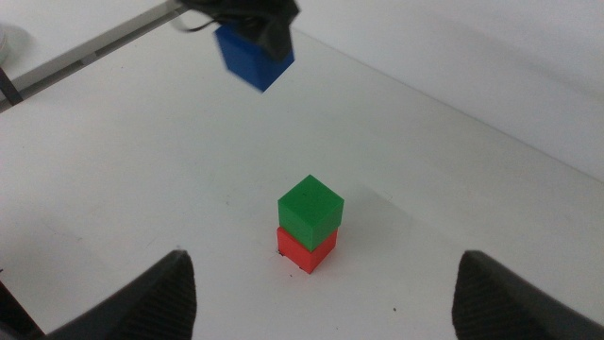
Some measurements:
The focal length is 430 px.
gripper to the blue cube at (248, 61) move?? left right up down fwd back
Answer:
left by 5.1 centimetres / up by 3.2 centimetres / forward by 25.5 centimetres
How far forward along the tool axis does the green cube at (311, 206) sit relative to the gripper's fingertips?
Answer:
about 29.3 centimetres
I need the approach-axis distance from the fingertips to the red cube at (307, 259).
Answer:
about 31.2 centimetres
